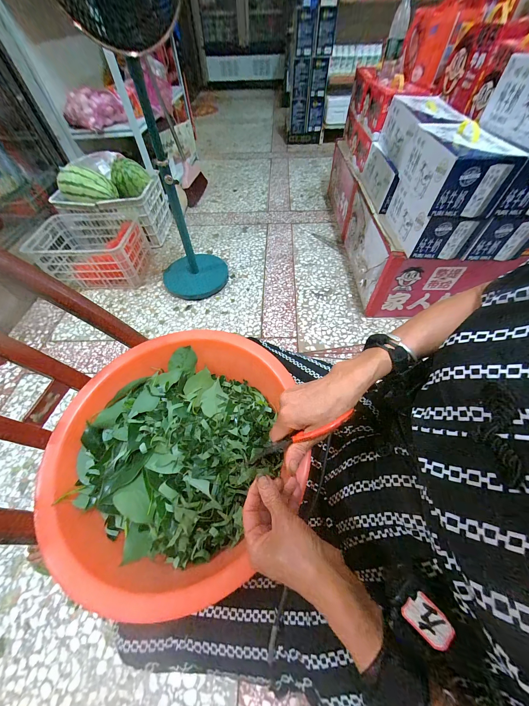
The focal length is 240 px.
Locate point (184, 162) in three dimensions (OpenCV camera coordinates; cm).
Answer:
(-56.0, -132.8, 167.8)

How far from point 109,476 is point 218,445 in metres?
0.164

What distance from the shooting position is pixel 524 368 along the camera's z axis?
16.1 cm

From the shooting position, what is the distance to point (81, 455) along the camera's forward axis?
388 mm

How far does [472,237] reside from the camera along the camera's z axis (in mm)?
749

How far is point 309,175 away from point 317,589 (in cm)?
252.1

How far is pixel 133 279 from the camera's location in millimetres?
1198

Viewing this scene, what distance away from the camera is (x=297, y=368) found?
1.685ft

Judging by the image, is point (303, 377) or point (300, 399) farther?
point (303, 377)

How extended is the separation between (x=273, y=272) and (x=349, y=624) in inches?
49.84

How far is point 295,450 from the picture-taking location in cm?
26.1

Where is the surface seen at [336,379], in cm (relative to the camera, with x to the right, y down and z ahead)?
(8.2, 3.0, 27.5)

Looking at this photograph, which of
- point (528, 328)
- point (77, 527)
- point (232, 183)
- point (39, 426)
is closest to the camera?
point (528, 328)

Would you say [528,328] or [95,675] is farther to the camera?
[95,675]

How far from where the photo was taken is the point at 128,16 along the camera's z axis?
0.535 meters

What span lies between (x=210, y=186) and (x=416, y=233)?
1.671 metres

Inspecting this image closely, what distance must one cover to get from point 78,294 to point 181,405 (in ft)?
0.865

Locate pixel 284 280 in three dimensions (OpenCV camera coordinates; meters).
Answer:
(0.102, -0.376, 1.243)

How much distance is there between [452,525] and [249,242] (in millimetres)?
1497

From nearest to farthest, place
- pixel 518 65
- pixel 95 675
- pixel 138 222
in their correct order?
pixel 95 675
pixel 518 65
pixel 138 222

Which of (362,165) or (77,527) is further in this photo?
(362,165)

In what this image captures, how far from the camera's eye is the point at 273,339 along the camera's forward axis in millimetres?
1021

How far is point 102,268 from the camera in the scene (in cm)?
114.8
